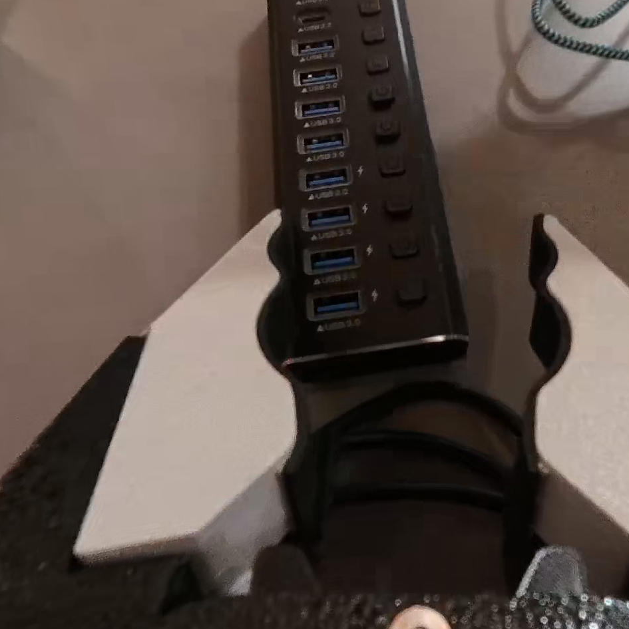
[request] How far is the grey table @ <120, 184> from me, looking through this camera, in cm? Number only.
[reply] 20.7
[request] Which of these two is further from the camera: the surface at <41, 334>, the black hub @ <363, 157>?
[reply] surface at <41, 334>
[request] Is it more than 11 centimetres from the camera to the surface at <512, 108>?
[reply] Yes
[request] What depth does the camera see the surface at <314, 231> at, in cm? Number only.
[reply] 15.4
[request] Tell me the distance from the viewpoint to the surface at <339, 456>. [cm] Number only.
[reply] 15.4
